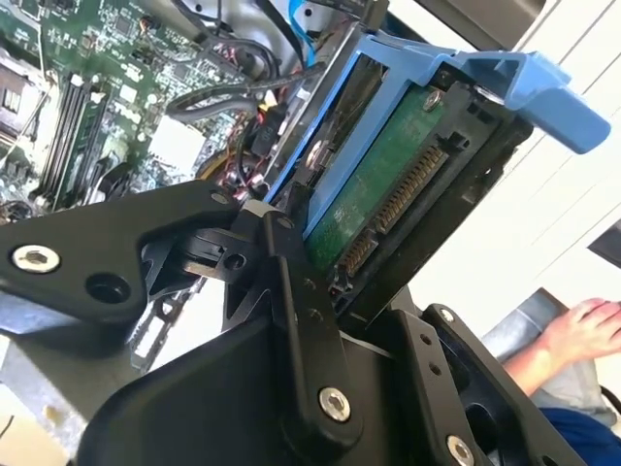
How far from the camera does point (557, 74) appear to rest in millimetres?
73

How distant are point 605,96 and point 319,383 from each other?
1.400 ft

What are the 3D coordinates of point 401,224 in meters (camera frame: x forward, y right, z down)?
(0.099, 0.024, -0.002)

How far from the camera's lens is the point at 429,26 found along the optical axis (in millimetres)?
193

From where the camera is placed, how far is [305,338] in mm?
75

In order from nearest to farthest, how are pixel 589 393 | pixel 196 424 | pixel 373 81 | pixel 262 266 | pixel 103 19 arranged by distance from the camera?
1. pixel 196 424
2. pixel 262 266
3. pixel 373 81
4. pixel 103 19
5. pixel 589 393

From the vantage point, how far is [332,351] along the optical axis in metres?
0.07

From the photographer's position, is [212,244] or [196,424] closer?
[196,424]

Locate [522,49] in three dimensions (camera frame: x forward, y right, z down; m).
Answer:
(0.342, 0.192, -0.163)

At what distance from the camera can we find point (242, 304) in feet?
0.34

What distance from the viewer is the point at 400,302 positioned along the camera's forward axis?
0.381 ft

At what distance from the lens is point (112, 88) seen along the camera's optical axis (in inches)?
14.25

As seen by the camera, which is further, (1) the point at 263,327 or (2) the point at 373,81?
(2) the point at 373,81

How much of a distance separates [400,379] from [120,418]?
0.06 meters

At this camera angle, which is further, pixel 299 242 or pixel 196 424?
pixel 299 242

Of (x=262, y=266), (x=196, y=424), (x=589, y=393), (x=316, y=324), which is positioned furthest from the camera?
(x=589, y=393)

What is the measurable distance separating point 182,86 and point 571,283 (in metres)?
0.61

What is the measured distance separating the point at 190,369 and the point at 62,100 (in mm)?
398

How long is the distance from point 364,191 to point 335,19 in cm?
19.3

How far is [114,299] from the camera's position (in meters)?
0.07

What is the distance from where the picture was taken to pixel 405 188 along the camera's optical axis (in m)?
0.10

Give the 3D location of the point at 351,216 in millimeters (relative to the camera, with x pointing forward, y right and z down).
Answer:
(110, 12, -4)
